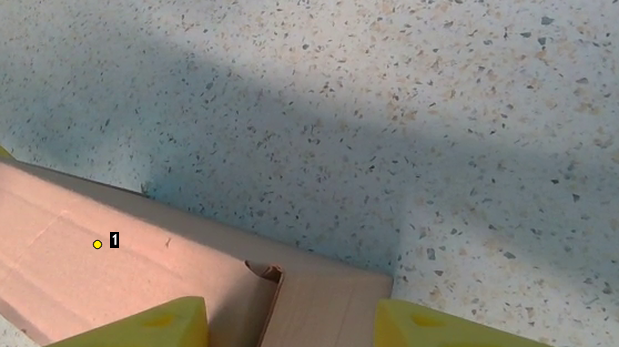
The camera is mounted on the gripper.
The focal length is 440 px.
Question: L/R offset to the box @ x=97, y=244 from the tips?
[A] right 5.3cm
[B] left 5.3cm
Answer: B

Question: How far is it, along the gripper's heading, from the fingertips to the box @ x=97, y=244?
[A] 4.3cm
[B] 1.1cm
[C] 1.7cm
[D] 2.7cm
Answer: D

